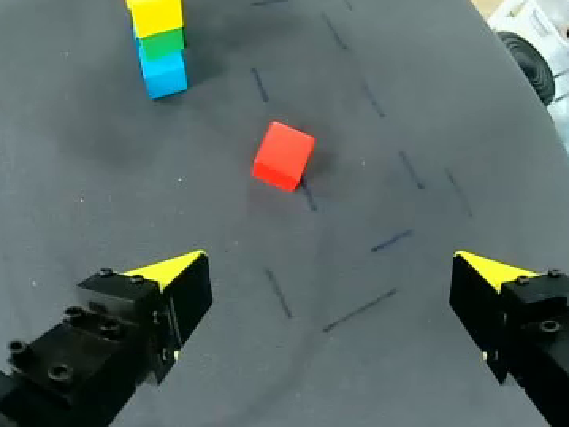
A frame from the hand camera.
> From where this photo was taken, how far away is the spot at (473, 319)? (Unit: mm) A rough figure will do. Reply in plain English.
The distance from the camera to the spot at (473, 319) is 88 mm.
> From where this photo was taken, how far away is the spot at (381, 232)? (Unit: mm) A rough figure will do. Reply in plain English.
The distance from the camera to the spot at (381, 232) is 231 mm.
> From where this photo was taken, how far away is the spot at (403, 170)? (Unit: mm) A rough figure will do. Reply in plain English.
The distance from the camera to the spot at (403, 170) is 244 mm.
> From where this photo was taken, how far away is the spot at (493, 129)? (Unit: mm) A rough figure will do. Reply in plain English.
The distance from the camera to the spot at (493, 129) is 264 mm.
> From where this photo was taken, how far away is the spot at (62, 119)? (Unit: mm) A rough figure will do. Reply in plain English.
The distance from the camera to the spot at (62, 119) is 216 mm.
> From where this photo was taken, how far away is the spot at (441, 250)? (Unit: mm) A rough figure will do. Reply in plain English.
The distance from the camera to the spot at (441, 250) is 234 mm.
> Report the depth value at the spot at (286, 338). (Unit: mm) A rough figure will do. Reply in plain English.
The distance from the camera to the spot at (286, 338) comes out to 209 mm.
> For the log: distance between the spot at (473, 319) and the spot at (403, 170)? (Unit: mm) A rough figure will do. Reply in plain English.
A straight line from the spot at (473, 319) to the spot at (403, 170) would be 173 mm long.
